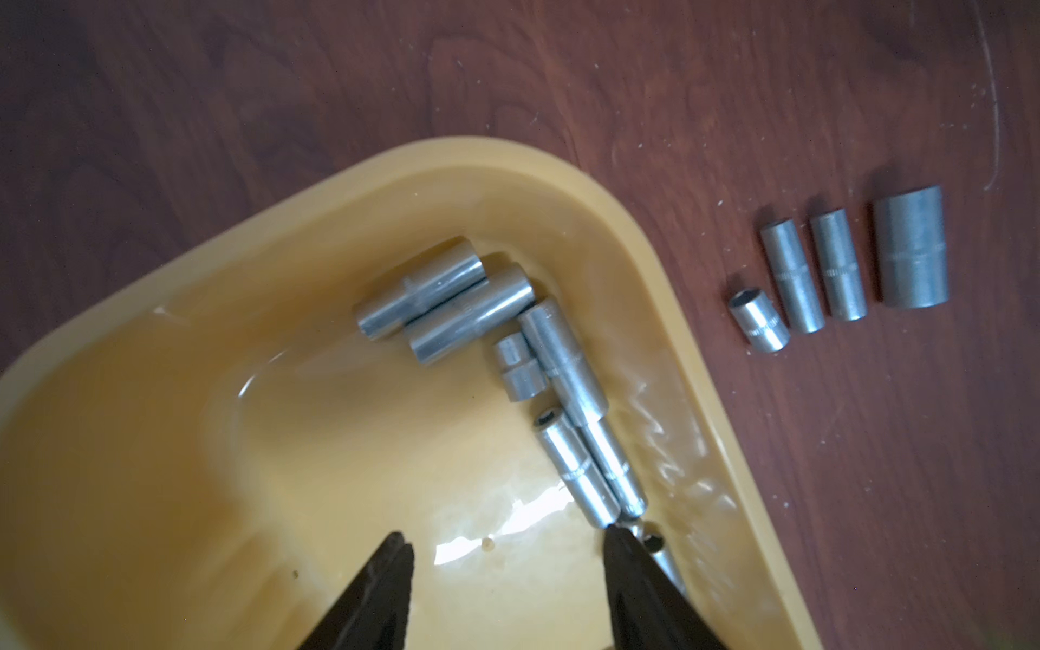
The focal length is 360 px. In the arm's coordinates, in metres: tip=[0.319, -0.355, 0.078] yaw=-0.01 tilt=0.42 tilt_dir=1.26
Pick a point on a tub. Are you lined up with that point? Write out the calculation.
Tub: at (477, 455)
Spot straight below the gripper: (496, 443)
Offset right in the image ~ -0.008 m
Offset up in the image ~ -0.004 m
Image right, in the arm's axes = (cos(yaw), sin(yaw)) = (cos(-0.01), sin(-0.01)) = (1.000, -0.010)
Image up, in the arm's axes = (-sin(yaw), cos(yaw)) = (0.010, 1.000)
Move = offset right * image right + offset up * image up = -0.008 * (1.000, -0.010) + (-0.004) * (0.010, 1.000) = (-0.008, -0.004) m
Goal = tip + move = (0.319, -0.355) + (-0.008, -0.004) = (0.311, -0.359) m
Length of the move = sqrt((-0.008)**2 + (-0.004)**2) = 0.009 m
Lined up (within 0.02 m)? 0.009 < 0.02, so yes
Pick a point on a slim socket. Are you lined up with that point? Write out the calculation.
Slim socket: at (577, 472)
Spot straight below the gripper: (496, 443)
Offset right in the image ~ 0.033 m
Offset up in the image ~ -0.010 m
Image right, in the arm's axes = (cos(yaw), sin(yaw)) = (cos(-0.01), sin(-0.01)) = (1.000, -0.010)
Image up, in the arm's axes = (-sin(yaw), cos(yaw)) = (0.010, 1.000)
Move = offset right * image right + offset up * image up = 0.033 * (1.000, -0.010) + (-0.010) * (0.010, 1.000) = (0.033, -0.010) m
Goal = tip + move = (0.319, -0.355) + (0.033, -0.010) = (0.352, -0.365) m
Length of the move = sqrt(0.033**2 + (-0.010)**2) = 0.034 m
Lined up (within 0.02 m)? 0.034 >= 0.02, so no
